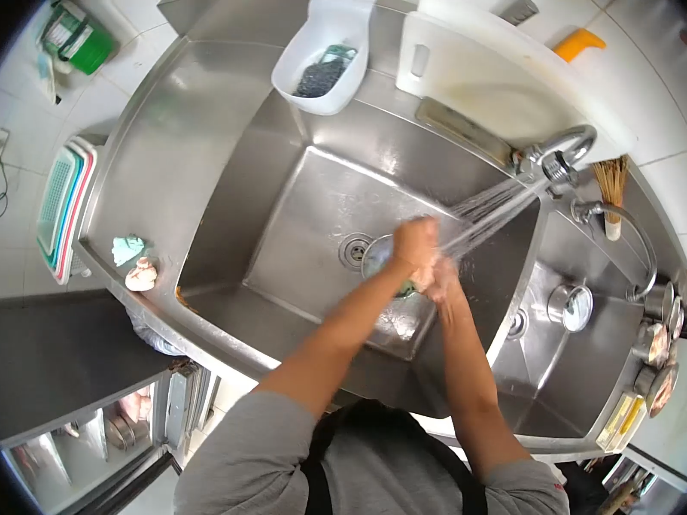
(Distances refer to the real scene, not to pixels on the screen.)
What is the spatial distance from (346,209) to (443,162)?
1.087ft

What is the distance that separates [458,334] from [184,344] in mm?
491

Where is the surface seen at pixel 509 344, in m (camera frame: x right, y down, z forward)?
(0.615, 0.325, 0.801)

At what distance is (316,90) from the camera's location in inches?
15.23

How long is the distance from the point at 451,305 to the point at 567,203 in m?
0.38

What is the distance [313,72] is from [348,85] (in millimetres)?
77

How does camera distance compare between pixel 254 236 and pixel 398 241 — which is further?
pixel 254 236

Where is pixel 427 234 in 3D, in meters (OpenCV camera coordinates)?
(0.145, -0.040, 0.440)

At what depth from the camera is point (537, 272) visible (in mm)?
783

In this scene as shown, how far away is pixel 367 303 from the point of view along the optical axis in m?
0.37

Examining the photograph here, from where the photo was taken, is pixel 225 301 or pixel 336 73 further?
pixel 225 301

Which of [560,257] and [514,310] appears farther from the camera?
[560,257]

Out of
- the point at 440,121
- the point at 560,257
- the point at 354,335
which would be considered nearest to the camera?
the point at 354,335

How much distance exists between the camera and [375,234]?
0.82m

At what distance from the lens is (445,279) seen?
427 mm

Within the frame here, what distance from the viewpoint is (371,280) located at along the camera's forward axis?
1.317 feet

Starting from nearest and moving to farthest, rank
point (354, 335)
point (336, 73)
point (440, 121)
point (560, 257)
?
1. point (354, 335)
2. point (336, 73)
3. point (440, 121)
4. point (560, 257)

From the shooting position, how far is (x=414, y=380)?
0.71m

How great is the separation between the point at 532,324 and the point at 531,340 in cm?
6.5

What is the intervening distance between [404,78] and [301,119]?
0.34 meters

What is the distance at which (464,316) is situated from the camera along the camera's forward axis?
15.84 inches

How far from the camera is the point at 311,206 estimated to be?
0.81 meters

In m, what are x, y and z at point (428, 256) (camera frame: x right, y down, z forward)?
(0.149, -0.002, 0.447)
